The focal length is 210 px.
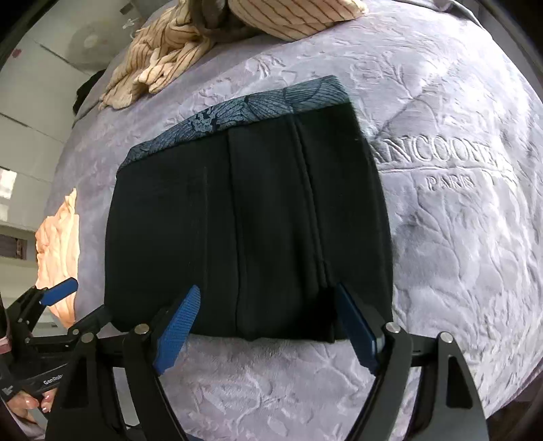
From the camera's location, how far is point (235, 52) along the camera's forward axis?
25.6 cm

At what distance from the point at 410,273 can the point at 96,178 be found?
1.683 feet

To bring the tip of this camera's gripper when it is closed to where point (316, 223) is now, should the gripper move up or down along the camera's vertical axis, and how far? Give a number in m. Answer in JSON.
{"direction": "up", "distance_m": 0.040}

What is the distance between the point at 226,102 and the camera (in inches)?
6.28

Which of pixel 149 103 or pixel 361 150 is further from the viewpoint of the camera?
pixel 149 103

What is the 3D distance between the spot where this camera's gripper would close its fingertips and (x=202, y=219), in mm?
68

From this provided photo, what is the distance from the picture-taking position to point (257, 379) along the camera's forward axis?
152mm

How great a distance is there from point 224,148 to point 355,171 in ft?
0.328

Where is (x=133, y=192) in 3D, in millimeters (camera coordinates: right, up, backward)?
(-135, 38, -177)

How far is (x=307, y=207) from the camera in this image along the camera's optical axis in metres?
0.122

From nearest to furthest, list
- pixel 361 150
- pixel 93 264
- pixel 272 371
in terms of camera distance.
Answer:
pixel 361 150, pixel 272 371, pixel 93 264

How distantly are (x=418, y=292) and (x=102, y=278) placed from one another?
410mm

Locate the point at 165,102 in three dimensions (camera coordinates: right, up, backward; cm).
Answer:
(-17.6, 22.1, -28.0)

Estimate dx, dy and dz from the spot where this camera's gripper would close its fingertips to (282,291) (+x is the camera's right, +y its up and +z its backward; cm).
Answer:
(0.8, 0.1, 1.1)

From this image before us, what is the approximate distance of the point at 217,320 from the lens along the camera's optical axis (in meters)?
0.126

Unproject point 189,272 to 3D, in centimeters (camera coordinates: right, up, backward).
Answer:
(-5.5, -2.9, -13.8)

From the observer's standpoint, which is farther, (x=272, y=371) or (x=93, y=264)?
(x=93, y=264)

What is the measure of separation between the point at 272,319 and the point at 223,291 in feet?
0.119

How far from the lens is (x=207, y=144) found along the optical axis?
161 mm

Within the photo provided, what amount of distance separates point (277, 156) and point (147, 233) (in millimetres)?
122

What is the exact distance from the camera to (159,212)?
160mm

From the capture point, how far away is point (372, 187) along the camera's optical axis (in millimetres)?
113

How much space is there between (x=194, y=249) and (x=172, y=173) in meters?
0.075

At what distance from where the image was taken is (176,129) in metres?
0.168

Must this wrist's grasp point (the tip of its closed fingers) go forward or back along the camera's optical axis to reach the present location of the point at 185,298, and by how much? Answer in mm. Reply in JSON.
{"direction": "back", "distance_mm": 34}

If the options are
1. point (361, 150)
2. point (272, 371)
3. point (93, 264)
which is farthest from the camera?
point (93, 264)

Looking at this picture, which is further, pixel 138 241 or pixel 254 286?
pixel 138 241
